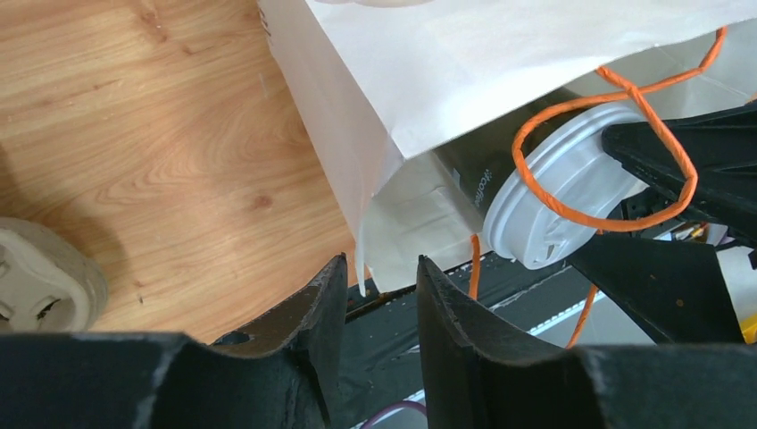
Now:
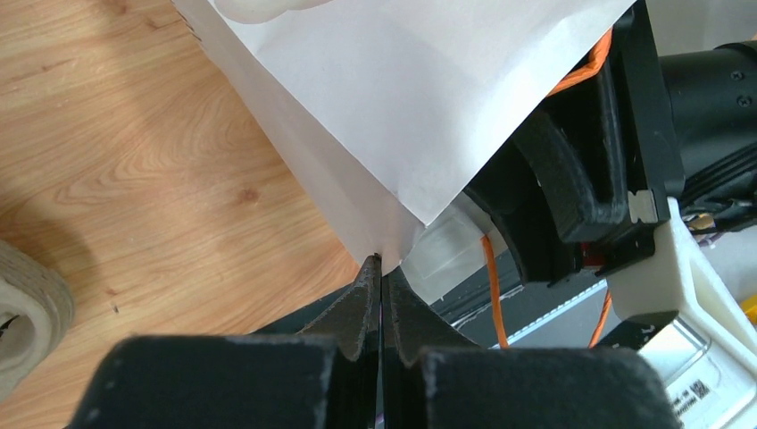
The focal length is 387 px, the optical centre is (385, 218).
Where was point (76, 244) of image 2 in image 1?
[110, 239]
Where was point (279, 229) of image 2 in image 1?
[290, 232]
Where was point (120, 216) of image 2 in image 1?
[149, 216]
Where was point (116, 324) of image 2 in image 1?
[140, 314]
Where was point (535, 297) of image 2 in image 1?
[528, 307]
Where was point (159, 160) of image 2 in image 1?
[186, 167]
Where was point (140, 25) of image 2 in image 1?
[177, 51]
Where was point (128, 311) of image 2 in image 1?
[152, 302]
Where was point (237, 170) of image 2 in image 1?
[254, 178]
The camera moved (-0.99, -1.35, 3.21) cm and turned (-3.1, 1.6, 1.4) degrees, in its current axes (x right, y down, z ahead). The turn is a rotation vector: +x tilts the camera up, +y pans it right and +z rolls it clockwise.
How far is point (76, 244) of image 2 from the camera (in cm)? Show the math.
Same point in image 1: (110, 239)
Lens distortion: small
Corrected for the turn = (110, 239) rotated by (3.1, -1.6, -1.4) degrees = (94, 225)
Disparity in y = 225 − 244 = -19 px
Pixels from centre = 225 − 218 = 7 px
Depth = (focal length × move down − pixels from centre × move ahead) ÷ disparity = (387 × (-1.35) − 7 × 3.21) ÷ (-19) = (-522.45 − 22.47) ÷ (-19) = -544.92 ÷ (-19) = 28.7 cm
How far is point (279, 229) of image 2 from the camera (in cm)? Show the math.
Same point in image 1: (290, 232)
Lens distortion: small
Corrected for the turn = (290, 232) rotated by (3.1, -1.6, -1.4) degrees = (279, 214)
Disparity in y = 214 − 229 = -15 px
Pixels from centre = 214 − 218 = -4 px
Depth = (focal length × move down − pixels from centre × move ahead) ÷ disparity = (387 × (-1.35) − (-4) × 3.21) ÷ (-15) = (-522.45 − (-12.84)) ÷ (-15) = -509.61 ÷ (-15) = 34.0 cm
